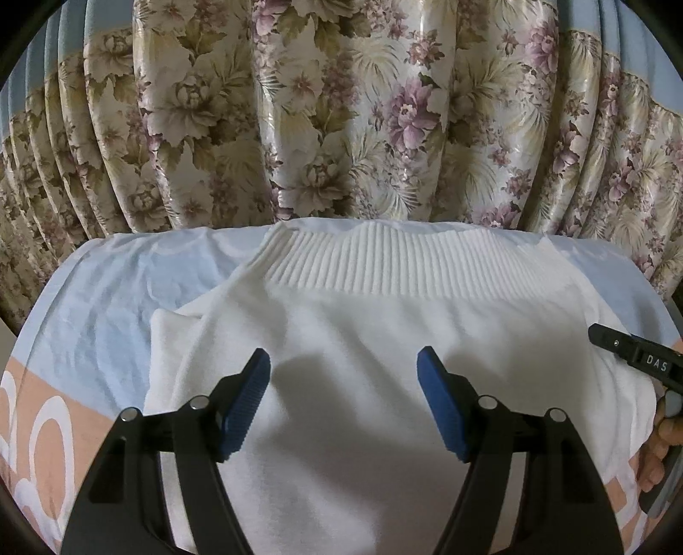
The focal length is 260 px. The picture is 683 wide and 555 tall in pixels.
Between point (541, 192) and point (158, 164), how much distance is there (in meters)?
0.75

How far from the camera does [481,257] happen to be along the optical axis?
23.8 cm

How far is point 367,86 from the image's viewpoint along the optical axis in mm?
359

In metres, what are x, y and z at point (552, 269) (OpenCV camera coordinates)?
(0.231, -0.013, 0.221)

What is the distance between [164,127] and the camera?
0.30 meters

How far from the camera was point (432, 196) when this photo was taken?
16.60 inches

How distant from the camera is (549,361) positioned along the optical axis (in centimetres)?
15.0

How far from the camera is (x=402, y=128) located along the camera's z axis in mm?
338

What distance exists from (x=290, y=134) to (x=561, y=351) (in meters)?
0.46

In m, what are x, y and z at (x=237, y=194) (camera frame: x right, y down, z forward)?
(-0.226, -0.187, 0.518)

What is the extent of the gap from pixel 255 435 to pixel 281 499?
0.04 meters

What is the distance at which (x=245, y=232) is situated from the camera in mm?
272

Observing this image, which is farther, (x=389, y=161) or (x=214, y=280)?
(x=389, y=161)

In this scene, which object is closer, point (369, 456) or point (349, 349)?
point (369, 456)

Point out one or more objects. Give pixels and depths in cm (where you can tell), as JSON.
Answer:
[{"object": "floral curtain", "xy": [342, 120], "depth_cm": 42.1}, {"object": "white knitted garment", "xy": [384, 333], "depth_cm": 17.8}, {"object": "ribbed band", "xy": [384, 265]}]

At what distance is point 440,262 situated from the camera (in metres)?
0.23

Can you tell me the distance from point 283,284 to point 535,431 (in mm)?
192
